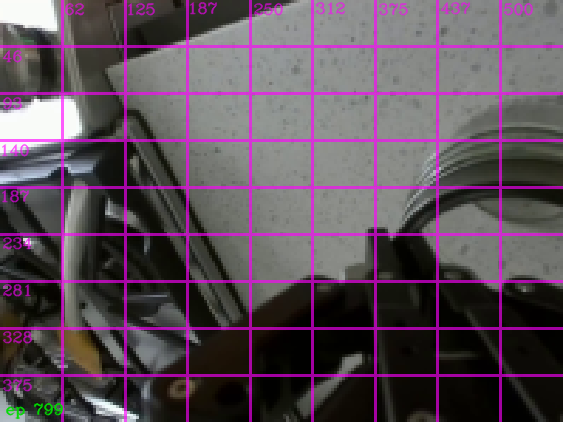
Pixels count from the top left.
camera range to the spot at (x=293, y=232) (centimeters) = 30.4
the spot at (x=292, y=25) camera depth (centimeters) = 22.1
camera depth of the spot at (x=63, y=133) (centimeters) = 31.6
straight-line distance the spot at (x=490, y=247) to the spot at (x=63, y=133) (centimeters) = 29.2
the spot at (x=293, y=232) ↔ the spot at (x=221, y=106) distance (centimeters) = 9.8
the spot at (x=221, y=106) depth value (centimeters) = 27.2
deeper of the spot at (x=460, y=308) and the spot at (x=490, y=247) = spot at (x=490, y=247)
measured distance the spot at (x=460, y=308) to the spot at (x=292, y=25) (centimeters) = 17.1
